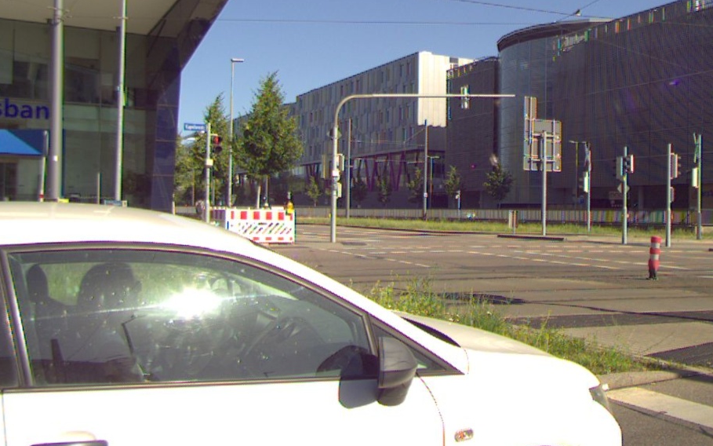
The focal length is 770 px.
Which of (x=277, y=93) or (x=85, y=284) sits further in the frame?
(x=277, y=93)

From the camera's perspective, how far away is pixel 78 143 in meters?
37.7

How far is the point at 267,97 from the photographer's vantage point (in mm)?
36368

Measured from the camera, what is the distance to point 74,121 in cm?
3376

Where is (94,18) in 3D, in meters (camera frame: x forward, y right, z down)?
(32.42, -10.77, -8.13)

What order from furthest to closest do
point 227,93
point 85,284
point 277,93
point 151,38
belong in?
point 227,93 → point 277,93 → point 151,38 → point 85,284

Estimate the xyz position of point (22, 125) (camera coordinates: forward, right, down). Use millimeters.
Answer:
(30066, -12605, -3592)

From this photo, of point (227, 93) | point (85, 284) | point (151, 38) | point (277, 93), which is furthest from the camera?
point (227, 93)

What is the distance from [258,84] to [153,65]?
6.16 m

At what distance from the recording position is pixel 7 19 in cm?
3205

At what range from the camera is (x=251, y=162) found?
118ft

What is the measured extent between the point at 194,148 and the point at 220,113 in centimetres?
247

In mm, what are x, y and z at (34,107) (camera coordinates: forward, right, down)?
(32381, -13109, -4579)

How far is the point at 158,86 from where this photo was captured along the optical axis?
31608mm

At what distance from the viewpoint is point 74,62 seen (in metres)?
37.3

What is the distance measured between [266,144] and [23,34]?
35.8ft

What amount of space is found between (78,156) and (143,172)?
5.23 m

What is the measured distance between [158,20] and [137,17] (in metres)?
0.83

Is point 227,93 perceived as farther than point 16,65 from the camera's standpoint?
Yes

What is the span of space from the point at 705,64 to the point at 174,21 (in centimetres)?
6184

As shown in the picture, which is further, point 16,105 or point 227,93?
point 227,93

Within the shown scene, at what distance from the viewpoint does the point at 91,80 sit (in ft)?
123

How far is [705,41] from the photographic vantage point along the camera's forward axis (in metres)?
75.9
